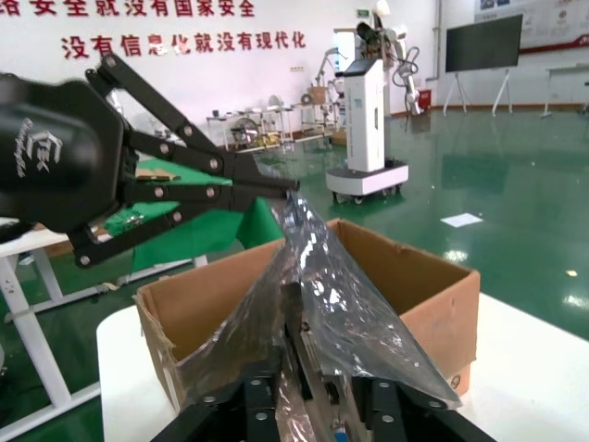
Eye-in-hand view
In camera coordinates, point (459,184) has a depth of 3.37 m.
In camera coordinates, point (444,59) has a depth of 6.56 m.
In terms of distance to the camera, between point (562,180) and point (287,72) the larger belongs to point (287,72).
